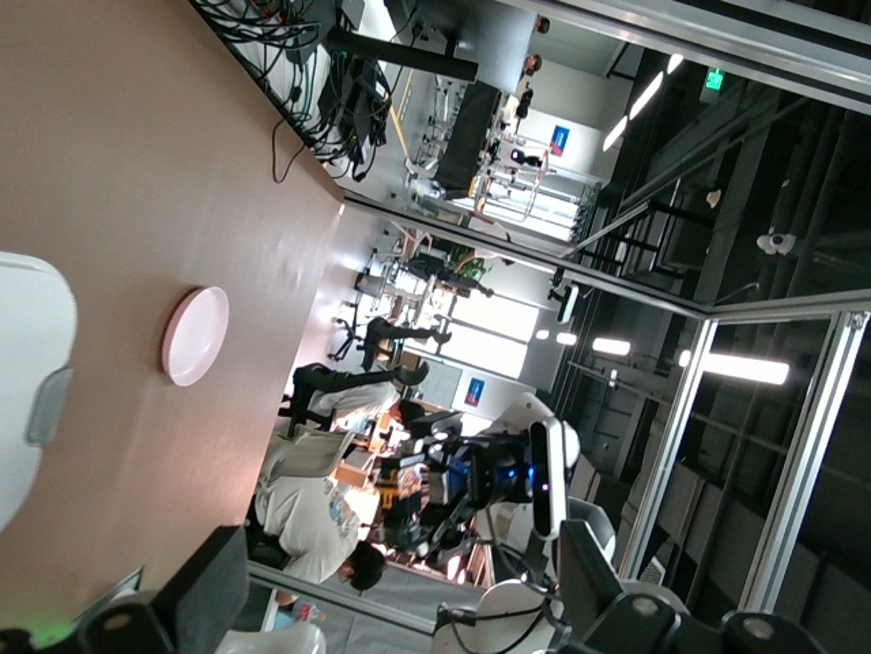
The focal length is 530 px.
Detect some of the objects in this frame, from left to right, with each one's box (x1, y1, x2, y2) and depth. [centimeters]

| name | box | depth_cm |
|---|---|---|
| white plastic object | [0, 252, 76, 531] | 37.9 |
| pink plate | [162, 286, 229, 386] | 91.5 |
| black cable bundle | [191, 0, 399, 183] | 81.1 |
| black monitor | [385, 0, 536, 93] | 103.0 |

